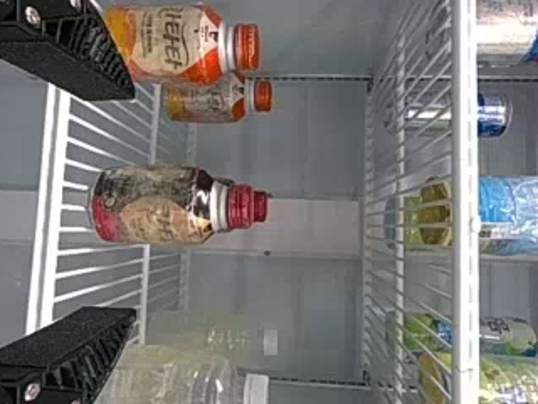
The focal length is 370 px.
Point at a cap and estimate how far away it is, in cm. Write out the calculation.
Location: (247, 44)
Edge pixels: (247, 24), (247, 69)
Size in the image = 69 - 24 = 45 px
True size ≈ 3.6 cm
Distance = focal length * true size / size in the image = 370 * 3.6 / 45 = 29.6 cm
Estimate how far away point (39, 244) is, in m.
0.246
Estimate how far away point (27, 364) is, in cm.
10.8
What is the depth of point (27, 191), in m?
0.631
